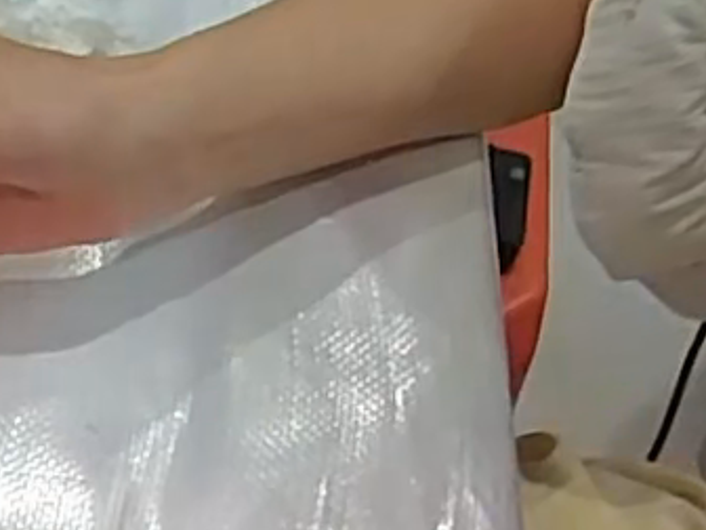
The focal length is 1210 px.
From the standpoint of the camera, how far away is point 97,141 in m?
0.332

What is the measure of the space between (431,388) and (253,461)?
0.064m

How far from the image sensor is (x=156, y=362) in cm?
37.8

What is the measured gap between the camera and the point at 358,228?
0.429 metres

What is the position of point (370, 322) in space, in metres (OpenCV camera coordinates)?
(0.005, 0.019, 0.402)

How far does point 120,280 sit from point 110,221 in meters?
0.039

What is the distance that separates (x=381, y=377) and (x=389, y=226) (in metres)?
0.064

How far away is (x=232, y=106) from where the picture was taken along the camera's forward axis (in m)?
0.366

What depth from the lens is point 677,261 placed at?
0.411 metres

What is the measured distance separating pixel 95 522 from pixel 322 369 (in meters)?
0.091

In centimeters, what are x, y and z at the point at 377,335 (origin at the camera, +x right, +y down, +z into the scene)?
(0.7, 2.3, 40.0)

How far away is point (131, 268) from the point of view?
15.56 inches

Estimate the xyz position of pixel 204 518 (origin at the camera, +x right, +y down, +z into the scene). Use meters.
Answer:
(-0.043, 0.074, 0.350)

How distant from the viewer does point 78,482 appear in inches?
13.67

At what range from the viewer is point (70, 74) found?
13.07 inches

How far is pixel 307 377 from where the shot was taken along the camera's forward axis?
15.31 inches

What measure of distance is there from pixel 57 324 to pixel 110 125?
3.11 inches
